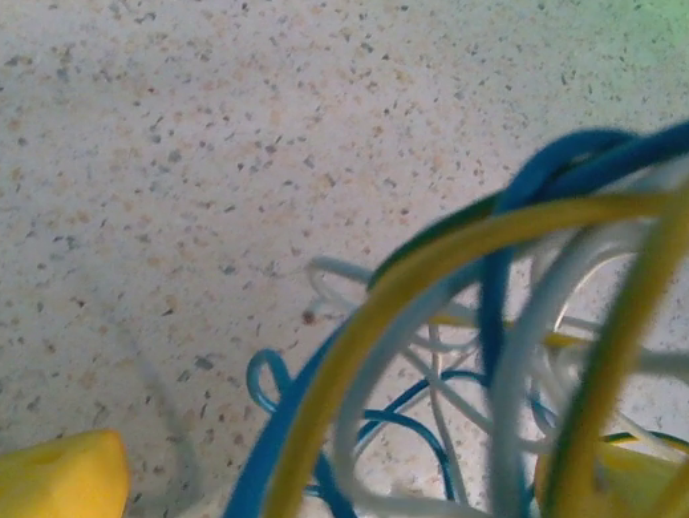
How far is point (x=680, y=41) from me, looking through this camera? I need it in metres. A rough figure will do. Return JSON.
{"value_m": 0.28}

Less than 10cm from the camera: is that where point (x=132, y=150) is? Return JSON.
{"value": false}

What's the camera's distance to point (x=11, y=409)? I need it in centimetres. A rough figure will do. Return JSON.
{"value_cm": 11}

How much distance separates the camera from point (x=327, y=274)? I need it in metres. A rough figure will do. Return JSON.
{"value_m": 0.15}

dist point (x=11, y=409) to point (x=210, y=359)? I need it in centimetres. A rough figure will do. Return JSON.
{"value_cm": 5}

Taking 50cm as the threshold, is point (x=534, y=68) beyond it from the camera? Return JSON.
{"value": false}

